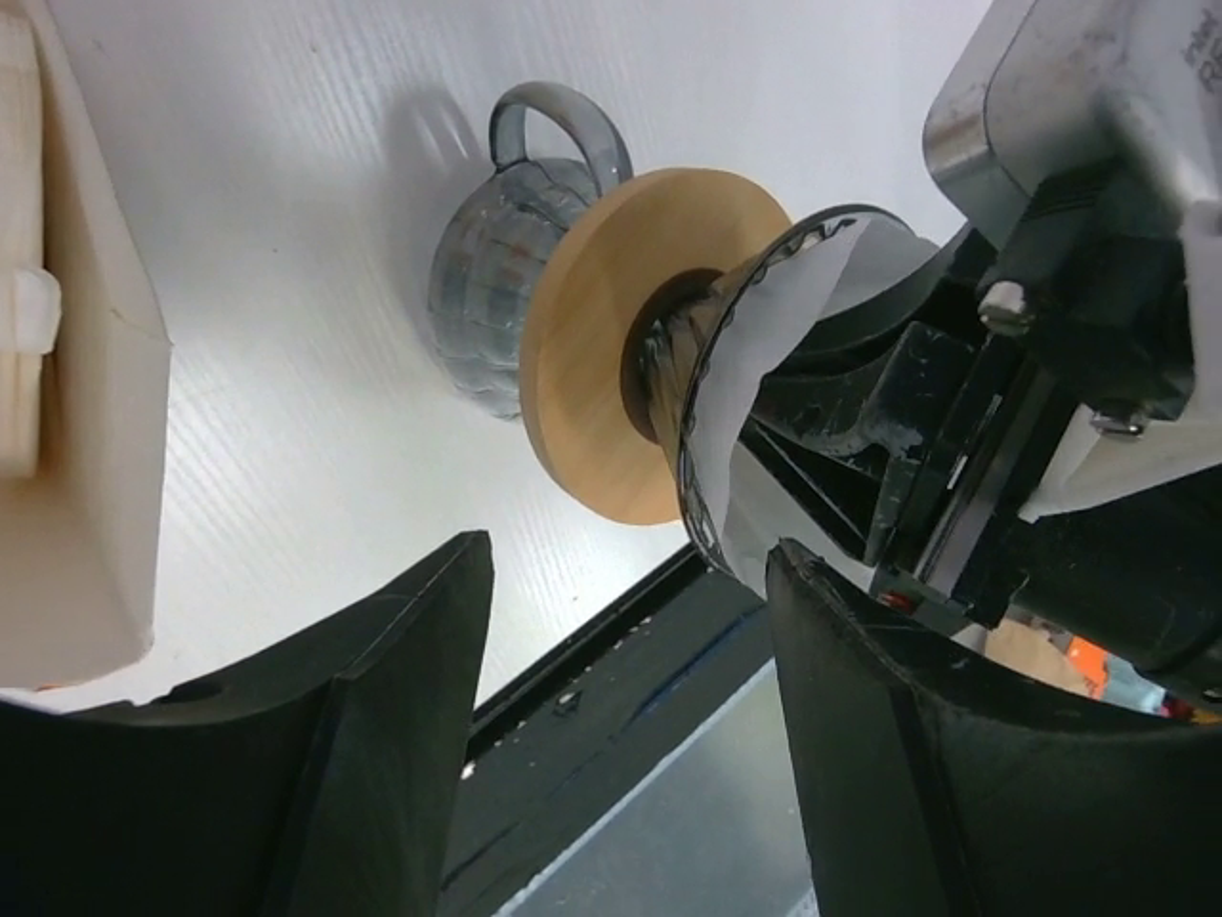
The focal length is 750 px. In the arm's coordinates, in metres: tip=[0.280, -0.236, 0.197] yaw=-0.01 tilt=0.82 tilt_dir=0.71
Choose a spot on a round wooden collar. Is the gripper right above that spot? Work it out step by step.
Round wooden collar: pixel (669, 224)
Where the gripper would land: (334, 378)
Gap right in the image ~ 0.074 m
Gap up in the image ~ 0.056 m
Image right, in the arm's axes = (cos(yaw), sin(yaw)) = (cos(-0.01), sin(-0.01)) = (1.000, -0.010)
Image up, in the arm's axes = (-sin(yaw), cos(yaw)) = (0.010, 1.000)
Move = gap right * image right + gap up * image up = 0.074 * (1.000, -0.010) + 0.056 * (0.010, 1.000) = (0.075, 0.055) m
Target = tip + move = (0.280, -0.236) + (0.075, 0.055) = (0.355, -0.181) m
Distance to move = sqrt(0.075**2 + 0.055**2) = 0.093 m
Lined up (within 0.02 m)? 0.093 >= 0.02, so no
